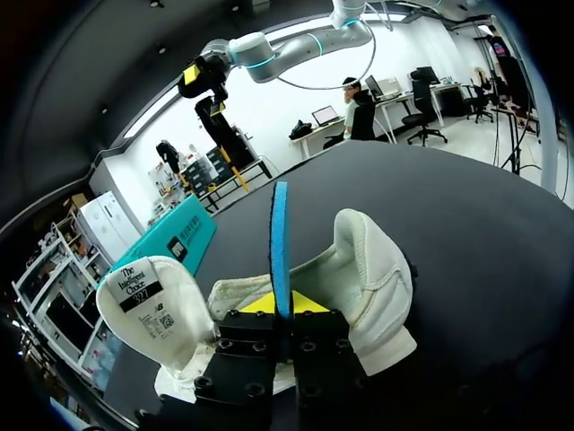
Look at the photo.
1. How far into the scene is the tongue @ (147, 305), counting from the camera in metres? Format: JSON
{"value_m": 0.095}
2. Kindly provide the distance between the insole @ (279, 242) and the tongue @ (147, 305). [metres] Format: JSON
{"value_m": 0.105}
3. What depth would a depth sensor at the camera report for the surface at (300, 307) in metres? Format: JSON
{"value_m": 0.092}
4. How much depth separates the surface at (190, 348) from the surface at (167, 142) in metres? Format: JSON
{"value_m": 2.035}
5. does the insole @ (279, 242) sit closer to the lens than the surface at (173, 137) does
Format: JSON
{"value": true}
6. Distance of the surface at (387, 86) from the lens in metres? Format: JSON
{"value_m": 2.554}
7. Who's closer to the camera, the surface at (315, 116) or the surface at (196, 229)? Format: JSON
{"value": "surface at (196, 229)"}
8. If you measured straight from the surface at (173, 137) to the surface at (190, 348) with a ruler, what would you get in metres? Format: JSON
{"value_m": 3.567}
